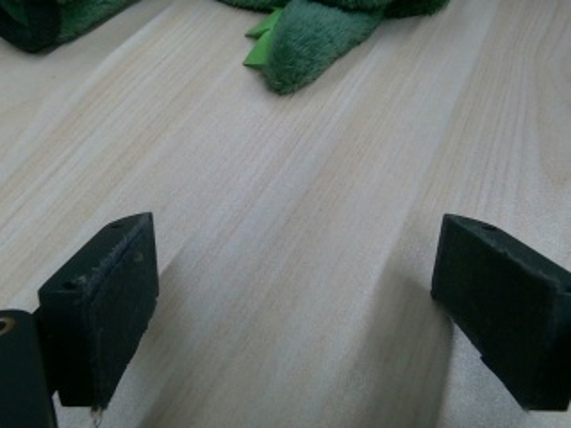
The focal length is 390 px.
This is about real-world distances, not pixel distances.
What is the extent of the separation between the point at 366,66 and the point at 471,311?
0.104 meters

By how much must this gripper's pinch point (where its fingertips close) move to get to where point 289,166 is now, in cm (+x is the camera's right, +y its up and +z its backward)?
(-0.1, 2.3, -1.1)

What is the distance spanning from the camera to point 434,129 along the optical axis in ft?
0.443

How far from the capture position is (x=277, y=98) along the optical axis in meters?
0.139

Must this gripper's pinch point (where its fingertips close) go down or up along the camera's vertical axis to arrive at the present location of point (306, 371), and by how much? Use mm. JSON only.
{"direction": "down", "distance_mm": 31}

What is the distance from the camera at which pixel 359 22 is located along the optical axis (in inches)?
5.61

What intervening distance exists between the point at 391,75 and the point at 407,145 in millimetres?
33

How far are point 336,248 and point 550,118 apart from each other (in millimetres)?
94

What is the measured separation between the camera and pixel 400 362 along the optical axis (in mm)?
98

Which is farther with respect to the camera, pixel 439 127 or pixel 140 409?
pixel 439 127

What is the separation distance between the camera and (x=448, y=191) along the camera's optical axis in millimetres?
123

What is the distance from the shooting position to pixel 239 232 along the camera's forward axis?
112mm

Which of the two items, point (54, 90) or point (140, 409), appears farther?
point (54, 90)

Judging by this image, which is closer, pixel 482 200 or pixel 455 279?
pixel 455 279

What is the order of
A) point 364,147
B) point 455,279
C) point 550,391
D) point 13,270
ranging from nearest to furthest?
1. point 550,391
2. point 455,279
3. point 13,270
4. point 364,147

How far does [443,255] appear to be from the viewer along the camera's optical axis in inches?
3.46

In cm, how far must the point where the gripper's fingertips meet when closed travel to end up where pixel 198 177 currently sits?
3.6

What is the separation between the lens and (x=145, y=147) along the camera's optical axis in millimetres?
125

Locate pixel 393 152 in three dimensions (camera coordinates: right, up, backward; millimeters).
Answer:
(35, 20, -129)

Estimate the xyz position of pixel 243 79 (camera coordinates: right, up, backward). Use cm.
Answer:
(-1.6, 5.0, -14.2)

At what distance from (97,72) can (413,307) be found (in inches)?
5.33

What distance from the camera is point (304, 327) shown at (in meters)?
0.101

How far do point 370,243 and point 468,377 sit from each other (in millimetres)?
41

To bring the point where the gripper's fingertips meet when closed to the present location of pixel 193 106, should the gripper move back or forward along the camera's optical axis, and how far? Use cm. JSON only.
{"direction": "forward", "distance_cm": 2.1}

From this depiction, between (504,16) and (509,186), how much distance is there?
0.289 feet

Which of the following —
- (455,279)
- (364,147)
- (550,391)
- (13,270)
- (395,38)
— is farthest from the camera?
(395,38)

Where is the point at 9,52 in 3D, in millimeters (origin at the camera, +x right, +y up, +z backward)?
(-108, 63, -144)
